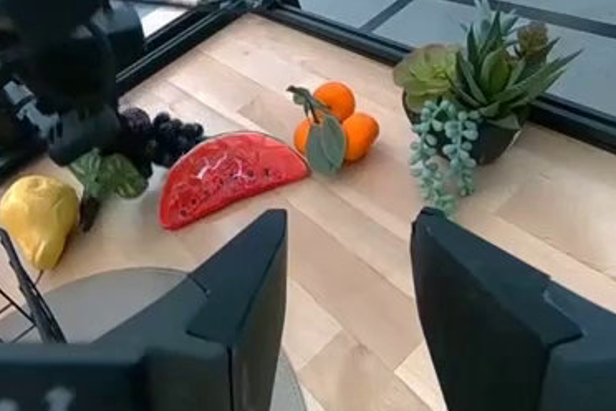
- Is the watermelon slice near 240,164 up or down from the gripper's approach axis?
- Down.
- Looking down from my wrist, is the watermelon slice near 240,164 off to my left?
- Yes.
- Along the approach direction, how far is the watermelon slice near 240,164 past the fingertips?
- Around 37.9 centimetres.
